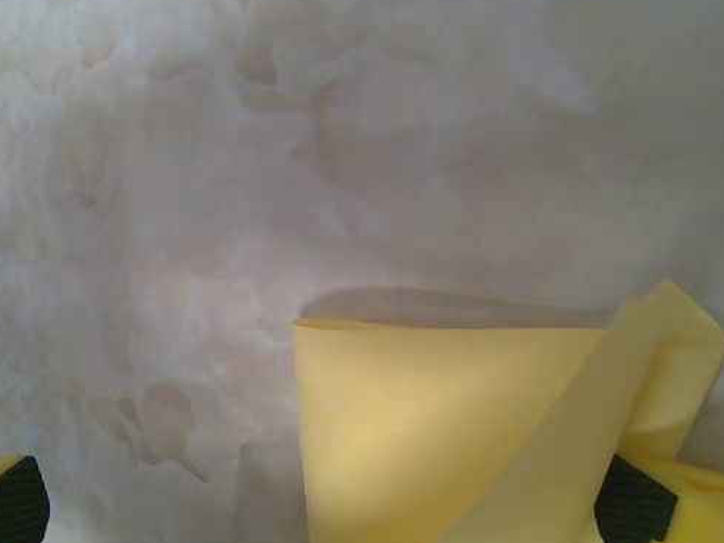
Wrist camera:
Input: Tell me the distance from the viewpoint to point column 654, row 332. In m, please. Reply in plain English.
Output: Point column 654, row 332 appears at a camera distance of 0.091 m.
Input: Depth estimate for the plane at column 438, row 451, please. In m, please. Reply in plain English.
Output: Measured from the camera, the plane at column 438, row 451 is 0.114 m away.
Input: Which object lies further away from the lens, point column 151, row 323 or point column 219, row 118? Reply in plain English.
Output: Of the two, point column 151, row 323 and point column 219, row 118, the farther is point column 151, row 323.
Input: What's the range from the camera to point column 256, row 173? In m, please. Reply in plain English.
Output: The image puts point column 256, row 173 at a depth of 0.138 m.
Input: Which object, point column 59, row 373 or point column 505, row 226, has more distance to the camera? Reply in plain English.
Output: Of point column 59, row 373 and point column 505, row 226, the camera is farther from point column 59, row 373.
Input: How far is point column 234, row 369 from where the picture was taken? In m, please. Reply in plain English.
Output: The estimated depth of point column 234, row 369 from the camera is 0.150 m.
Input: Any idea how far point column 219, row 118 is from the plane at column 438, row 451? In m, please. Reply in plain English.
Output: The estimated distance from the plane at column 438, row 451 to point column 219, row 118 is 0.095 m.
